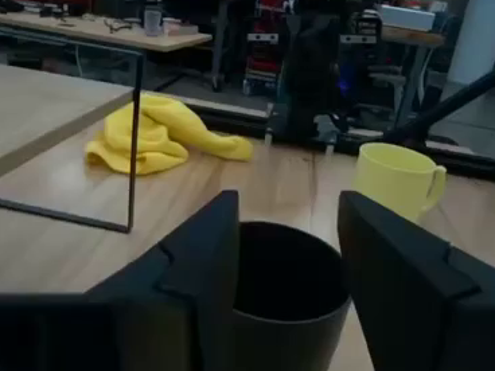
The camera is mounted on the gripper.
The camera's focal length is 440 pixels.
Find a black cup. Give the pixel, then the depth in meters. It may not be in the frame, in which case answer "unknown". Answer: column 281, row 289, 0.236 meters
